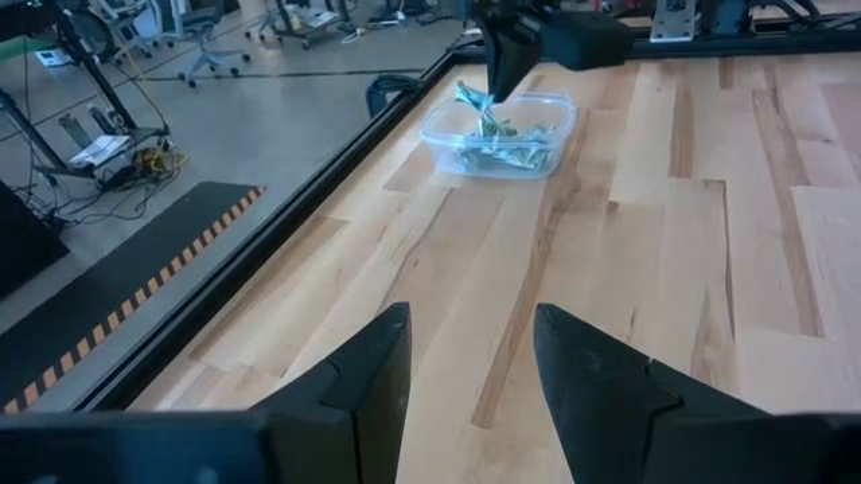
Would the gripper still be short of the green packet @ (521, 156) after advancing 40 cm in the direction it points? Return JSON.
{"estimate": false}

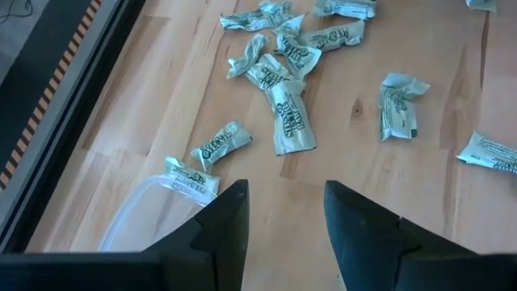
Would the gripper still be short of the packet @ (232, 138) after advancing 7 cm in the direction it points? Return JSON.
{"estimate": true}

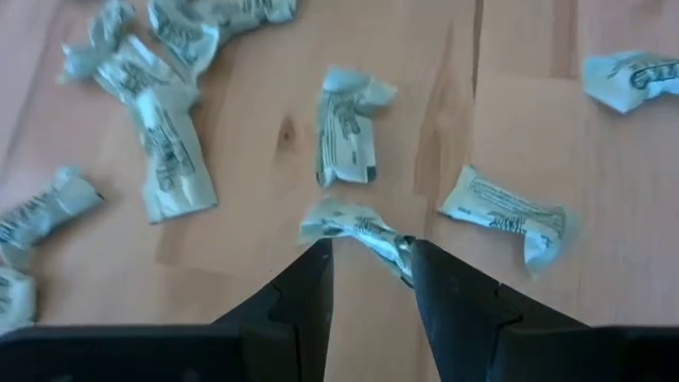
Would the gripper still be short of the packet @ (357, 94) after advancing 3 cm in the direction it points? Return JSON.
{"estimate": true}

